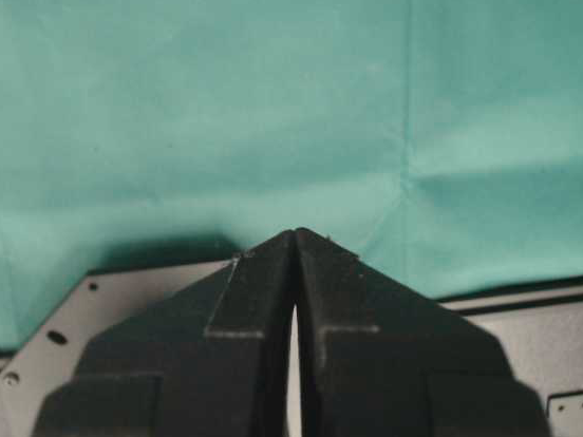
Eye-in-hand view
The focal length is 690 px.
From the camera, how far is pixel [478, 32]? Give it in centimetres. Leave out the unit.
38.4
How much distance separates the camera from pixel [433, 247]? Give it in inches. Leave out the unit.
17.2
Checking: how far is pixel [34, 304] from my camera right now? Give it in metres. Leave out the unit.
0.429
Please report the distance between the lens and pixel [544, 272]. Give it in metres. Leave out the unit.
0.451
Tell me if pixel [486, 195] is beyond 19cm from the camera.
Yes.
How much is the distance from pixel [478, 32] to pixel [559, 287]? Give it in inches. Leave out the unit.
7.3
